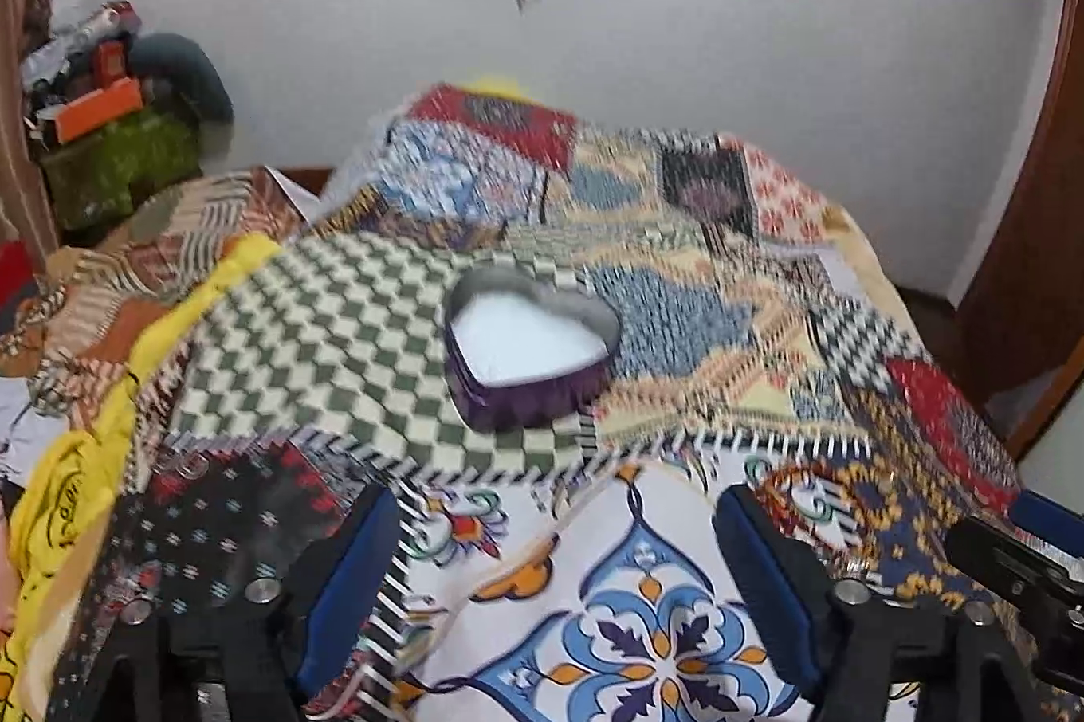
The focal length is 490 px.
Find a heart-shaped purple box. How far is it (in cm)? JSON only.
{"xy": [532, 402], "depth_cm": 24.6}
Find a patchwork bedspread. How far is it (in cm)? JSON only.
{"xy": [580, 708], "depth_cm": 11.7}
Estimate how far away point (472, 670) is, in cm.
13.2
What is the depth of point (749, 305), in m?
0.334
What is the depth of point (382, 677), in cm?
13.6
